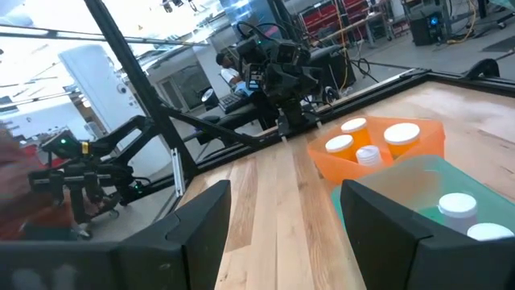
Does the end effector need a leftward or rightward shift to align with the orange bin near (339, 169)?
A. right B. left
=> A. right
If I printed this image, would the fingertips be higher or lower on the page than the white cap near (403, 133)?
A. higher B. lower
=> B. lower
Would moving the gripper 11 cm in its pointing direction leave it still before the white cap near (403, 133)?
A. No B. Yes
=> B. Yes
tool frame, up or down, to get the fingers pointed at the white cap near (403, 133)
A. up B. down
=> B. down
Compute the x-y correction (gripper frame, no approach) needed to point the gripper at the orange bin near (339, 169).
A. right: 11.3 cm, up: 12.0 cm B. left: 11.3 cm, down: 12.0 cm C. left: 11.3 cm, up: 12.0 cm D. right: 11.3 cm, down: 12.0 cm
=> D. right: 11.3 cm, down: 12.0 cm
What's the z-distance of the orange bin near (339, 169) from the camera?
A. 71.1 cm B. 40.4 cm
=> B. 40.4 cm
